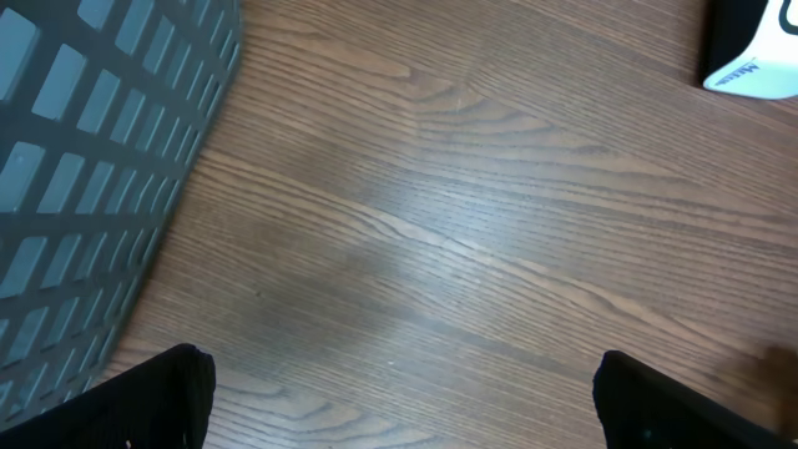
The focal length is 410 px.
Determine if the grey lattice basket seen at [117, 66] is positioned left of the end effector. yes
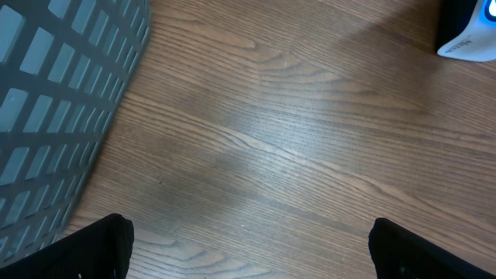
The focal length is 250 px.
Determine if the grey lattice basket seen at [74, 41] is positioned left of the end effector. yes
